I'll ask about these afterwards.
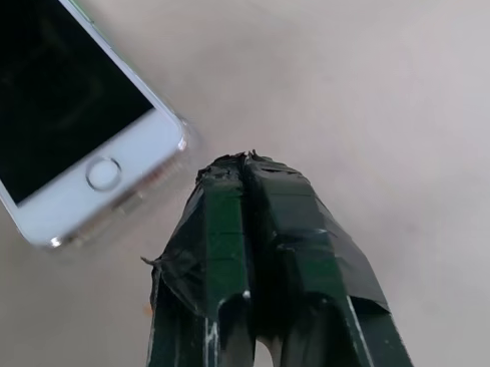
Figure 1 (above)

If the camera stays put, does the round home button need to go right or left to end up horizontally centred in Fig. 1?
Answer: right
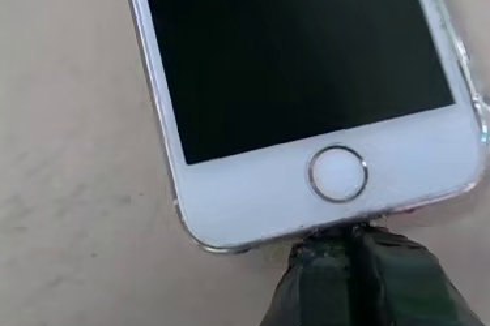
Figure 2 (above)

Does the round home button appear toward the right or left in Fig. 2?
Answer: right
